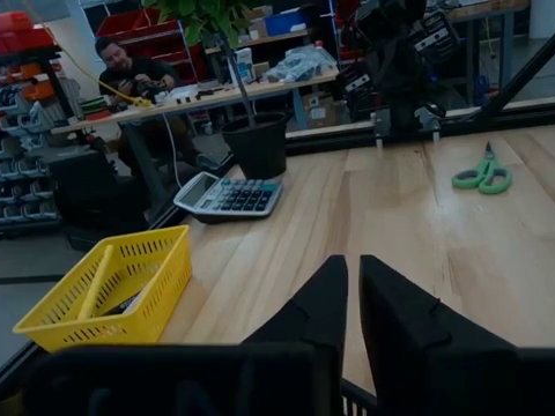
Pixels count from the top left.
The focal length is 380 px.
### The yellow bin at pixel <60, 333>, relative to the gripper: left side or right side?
I'm going with left.

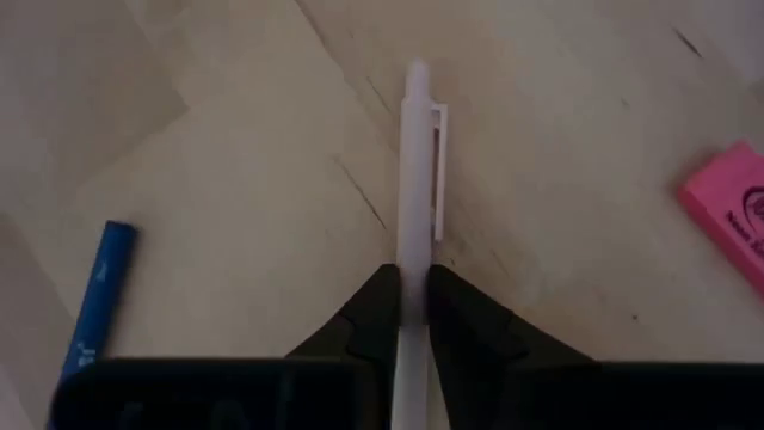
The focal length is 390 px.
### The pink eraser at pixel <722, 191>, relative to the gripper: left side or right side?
I'm going with right.

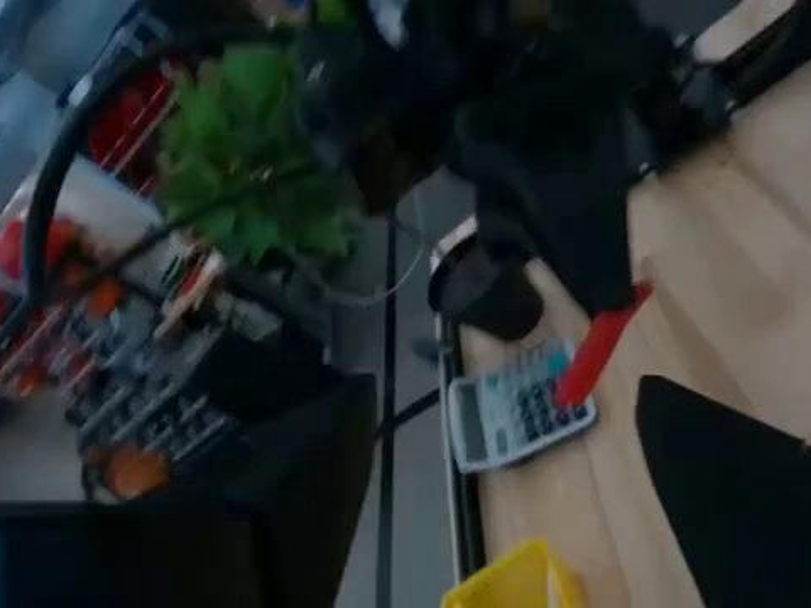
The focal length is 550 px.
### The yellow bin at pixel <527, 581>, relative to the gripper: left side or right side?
I'm going with right.

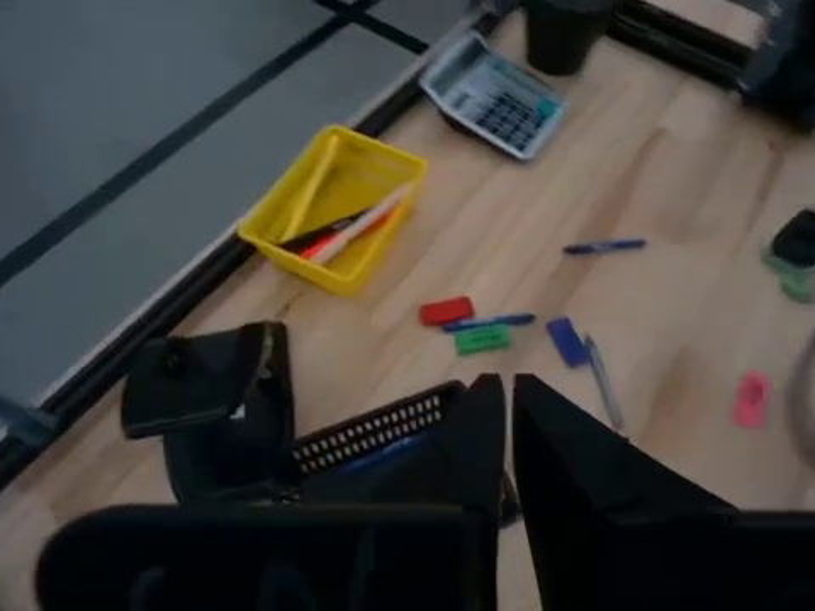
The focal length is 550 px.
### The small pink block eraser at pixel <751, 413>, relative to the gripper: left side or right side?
I'm going with right.

